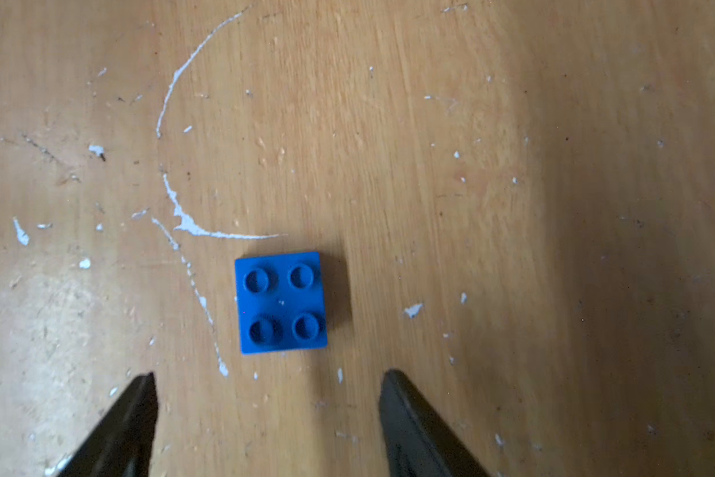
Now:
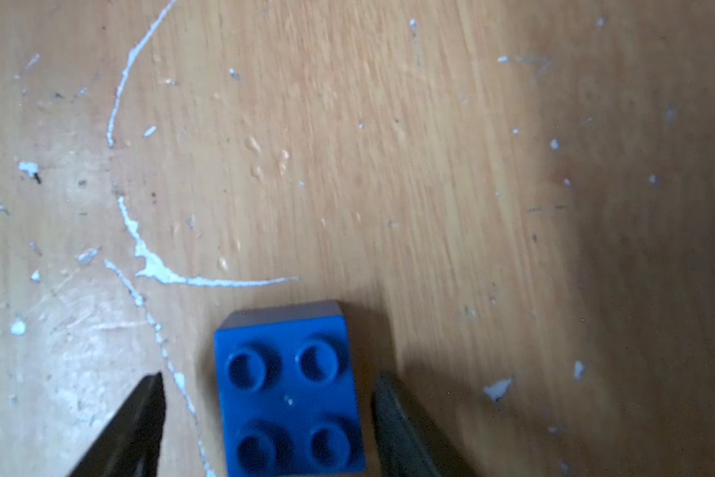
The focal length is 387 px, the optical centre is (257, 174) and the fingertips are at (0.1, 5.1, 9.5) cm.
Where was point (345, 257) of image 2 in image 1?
[319, 221]
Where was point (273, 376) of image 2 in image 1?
[273, 284]
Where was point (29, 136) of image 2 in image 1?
[97, 127]
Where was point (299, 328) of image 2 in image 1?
[290, 258]
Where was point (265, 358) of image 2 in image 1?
[268, 273]
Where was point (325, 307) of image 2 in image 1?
[305, 249]
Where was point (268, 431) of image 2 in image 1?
[268, 319]
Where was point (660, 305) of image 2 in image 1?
[514, 259]
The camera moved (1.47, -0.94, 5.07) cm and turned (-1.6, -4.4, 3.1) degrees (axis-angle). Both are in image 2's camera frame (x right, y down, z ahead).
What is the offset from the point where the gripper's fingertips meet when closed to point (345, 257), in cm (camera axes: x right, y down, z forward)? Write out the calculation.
Same point in image 1: (319, 221)
Lens distortion: small
Corrected for the turn = (319, 221) rotated by (1.6, 4.4, -3.1) degrees = (352, 206)
Shift in y = 206 - 257 = -51 px
Pixels from centre = 206 - 174 = 32 px
Depth = (focal length · move down - pixels from centre · move ahead) / shift = (387 · (-0.94) - 32 · 5.07) / (-51) = (-363.78 - 162.24) / (-51) = -526.02 / (-51) = 10.3 cm
Right of the camera = (x - centre x) · depth / focal length = (345 - 257) · 10.3 / 387 = 2.3 cm
Down from the camera = (y - centre y) · depth / focal length = (257 - 174) · 10.3 / 387 = 2.2 cm
From the fingertips = (right, down, depth) - fingertips = (2.3, 2.2, 10.3) - (0.1, 5.1, 9.5) = (2.2, -2.9, 0.8) cm
Between the fingers? no
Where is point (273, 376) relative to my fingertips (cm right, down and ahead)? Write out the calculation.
Same point in image 1: (273, 284)
Lens distortion: small
Corrected for the turn = (273, 284) rotated by (1.6, 4.4, -3.1) degrees = (308, 271)
Shift in y = 271 - 376 = -105 px
Pixels from centre = 271 - 174 = 97 px
Depth = (focal length · move down - pixels from centre · move ahead) / shift = (387 · (-0.94) - 97 · 5.07) / (-105) = (-363.78 - 491.79) / (-105) = -855.57 / (-105) = 8.1 cm
Right of the camera ≈ 0.3 cm
Down from the camera ≈ 4.0 cm
From the fingertips = (right, down, depth) - fingertips = (0.3, 4.0, 8.1) - (0.1, 5.1, 9.5) = (0.2, -1.1, -1.4) cm
Between the fingers? maybe
